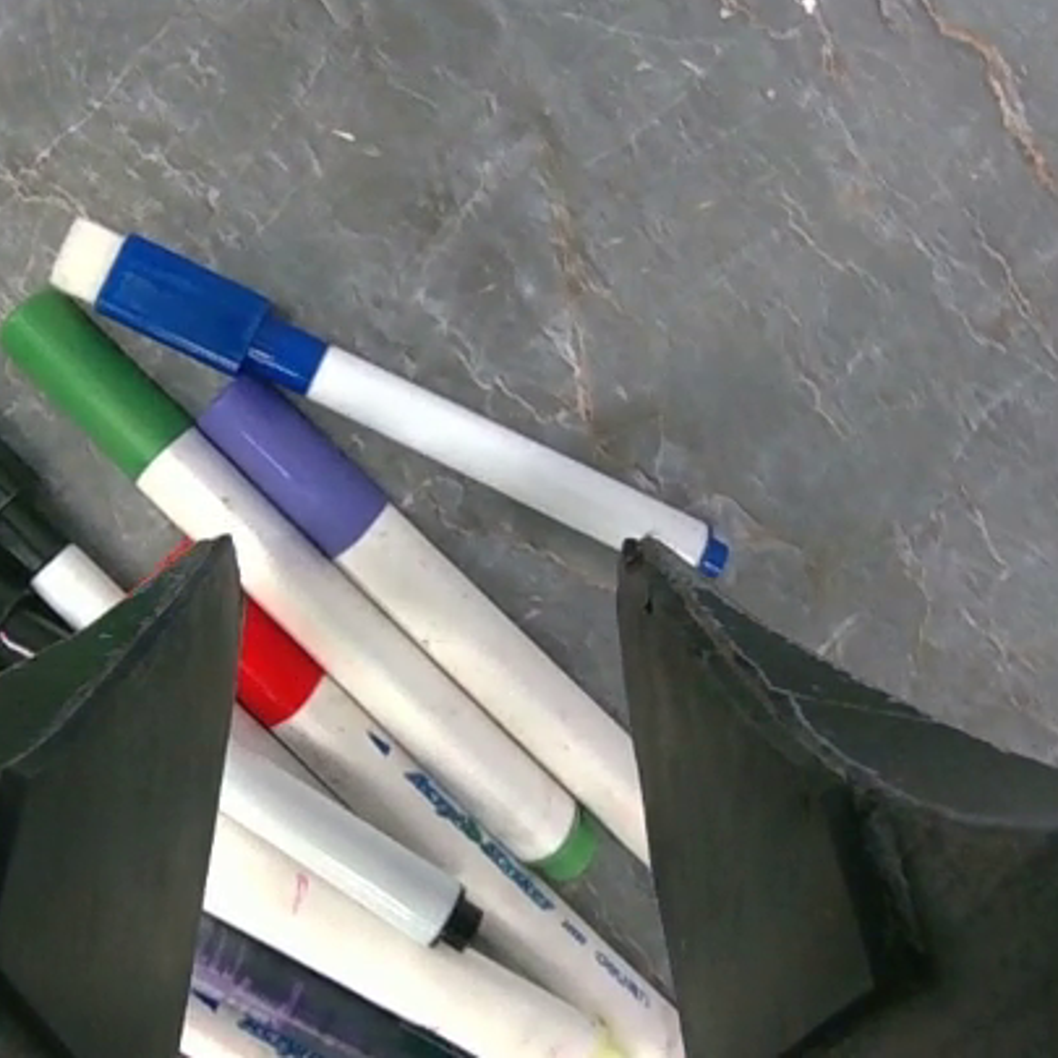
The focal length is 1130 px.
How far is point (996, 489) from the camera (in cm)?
19.0
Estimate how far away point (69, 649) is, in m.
0.10
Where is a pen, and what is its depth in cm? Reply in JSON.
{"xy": [150, 288], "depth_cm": 16.6}
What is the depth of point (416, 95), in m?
0.18
